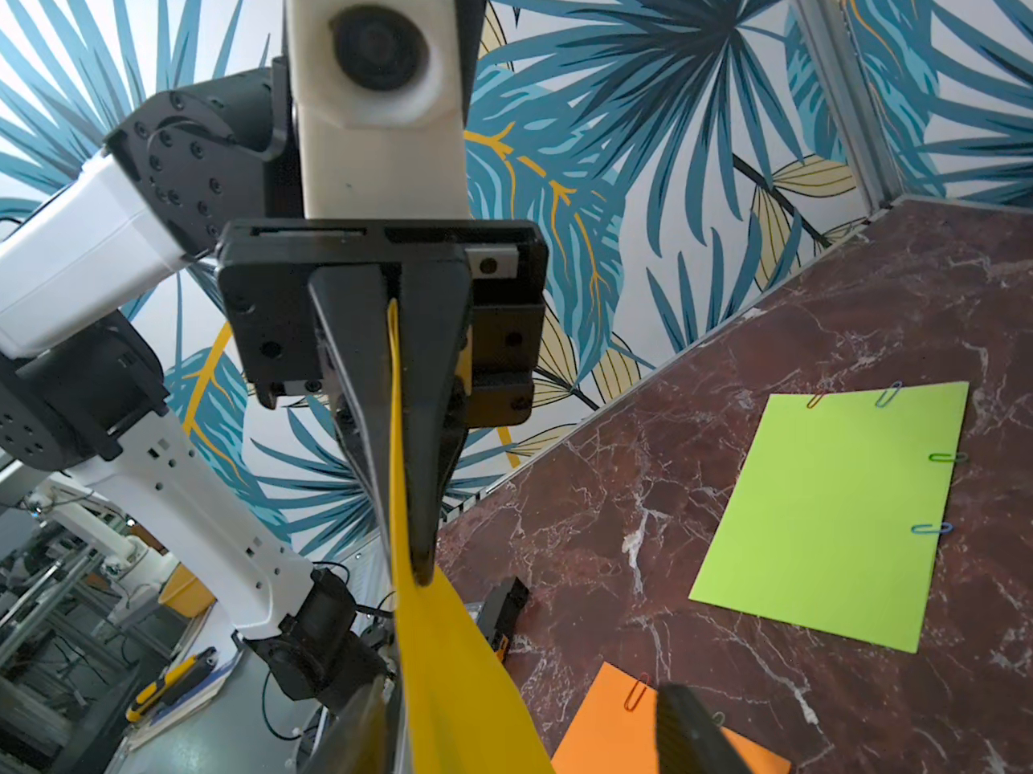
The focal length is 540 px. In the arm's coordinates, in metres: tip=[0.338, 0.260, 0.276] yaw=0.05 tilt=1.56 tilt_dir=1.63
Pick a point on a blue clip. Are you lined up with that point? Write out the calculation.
Blue clip: at (930, 528)
Spot straight below the gripper: below the image
Gap right in the image ≈ 0.152 m
Gap up in the image ≈ 0.215 m
Image right, in the arm's axes = (cos(yaw), sin(yaw)) = (cos(0.05), sin(0.05)) = (0.999, 0.050)
Image up, in the arm's axes = (-sin(yaw), cos(yaw)) = (-0.050, 0.999)
Move = gap right · image right + gap up · image up = 0.152 · (0.999, 0.050) + 0.215 · (-0.050, 0.999) = (0.141, 0.222) m
Goal = tip + move = (0.338, 0.260) + (0.141, 0.222) = (0.479, 0.482) m
Length of the move = √(0.141² + 0.222²) = 0.263 m
Lined up (within 0.02 m)? 0.263 ≥ 0.02, so no
